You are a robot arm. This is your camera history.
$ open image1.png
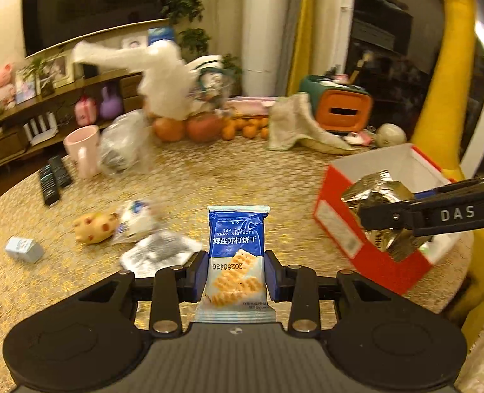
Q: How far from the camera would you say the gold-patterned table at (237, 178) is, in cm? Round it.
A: 47 centimetres
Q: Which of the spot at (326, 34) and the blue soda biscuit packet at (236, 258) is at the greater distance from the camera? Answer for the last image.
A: The spot at (326, 34)
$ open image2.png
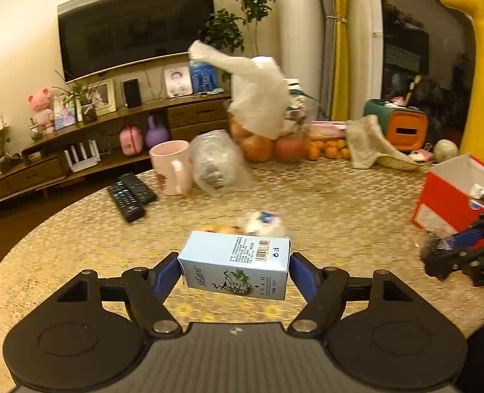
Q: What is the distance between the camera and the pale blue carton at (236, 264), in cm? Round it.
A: 13 centimetres
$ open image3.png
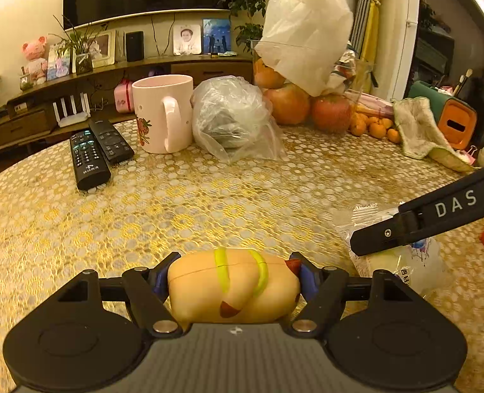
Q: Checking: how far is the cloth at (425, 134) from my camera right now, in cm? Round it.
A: 41 centimetres
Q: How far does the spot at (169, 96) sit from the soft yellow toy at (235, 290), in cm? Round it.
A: 24 centimetres
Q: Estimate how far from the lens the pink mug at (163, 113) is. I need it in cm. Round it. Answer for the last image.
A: 26 centimetres
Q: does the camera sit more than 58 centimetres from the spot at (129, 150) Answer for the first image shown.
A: No
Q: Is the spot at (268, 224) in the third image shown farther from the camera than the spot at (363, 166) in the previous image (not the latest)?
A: No
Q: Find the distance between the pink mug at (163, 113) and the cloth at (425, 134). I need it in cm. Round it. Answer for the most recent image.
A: 54 centimetres
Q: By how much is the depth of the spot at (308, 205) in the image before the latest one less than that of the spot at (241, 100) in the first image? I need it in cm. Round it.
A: 22 centimetres
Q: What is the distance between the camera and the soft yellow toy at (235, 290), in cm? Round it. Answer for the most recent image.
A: 10 centimetres
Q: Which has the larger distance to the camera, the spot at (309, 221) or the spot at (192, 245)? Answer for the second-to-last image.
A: The spot at (309, 221)
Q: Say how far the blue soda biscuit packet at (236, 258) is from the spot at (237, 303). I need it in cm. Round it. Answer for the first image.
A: 3 centimetres
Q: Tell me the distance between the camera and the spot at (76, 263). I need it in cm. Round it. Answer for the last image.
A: 16 centimetres
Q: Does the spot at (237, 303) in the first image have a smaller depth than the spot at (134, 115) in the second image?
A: Yes
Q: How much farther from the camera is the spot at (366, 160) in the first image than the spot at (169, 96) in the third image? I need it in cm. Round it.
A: 12 centimetres
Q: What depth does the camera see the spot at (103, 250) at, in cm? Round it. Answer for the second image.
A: 35 centimetres
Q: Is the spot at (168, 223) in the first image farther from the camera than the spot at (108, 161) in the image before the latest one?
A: No
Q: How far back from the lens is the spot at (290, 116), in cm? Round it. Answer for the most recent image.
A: 38 centimetres
